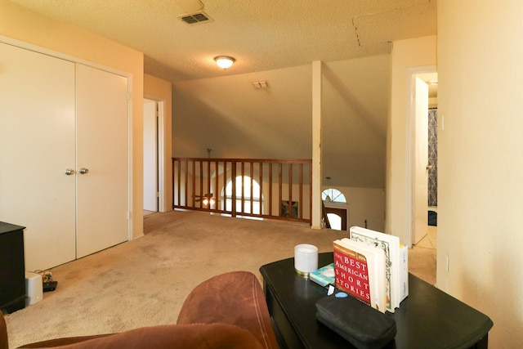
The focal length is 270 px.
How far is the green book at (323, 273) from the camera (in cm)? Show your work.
Edges: (309, 277), (334, 267)
Physical size ≈ 11.0 cm
Size in the image = √((334 - 309)² + (277 - 267)²) = 27 px
Depth = focal length · physical size / size in the image = 270 · 11.0 / 27 = 110.0 cm
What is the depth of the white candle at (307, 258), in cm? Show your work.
Edges: (305, 243), (305, 276)
Physical size ≈ 14.2 cm
Size in the image = 276 - 243 = 33 px
Depth = focal length · physical size / size in the image = 270 · 14.2 / 33 = 116.2 cm
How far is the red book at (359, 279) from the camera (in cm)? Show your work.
Edges: (334, 241), (385, 312)
Physical size ≈ 28.4 cm
Size in the image = √((385 - 334)² + (312 - 241)²) = 87 px
Depth = focal length · physical size / size in the image = 270 · 28.4 / 87 = 88.1 cm
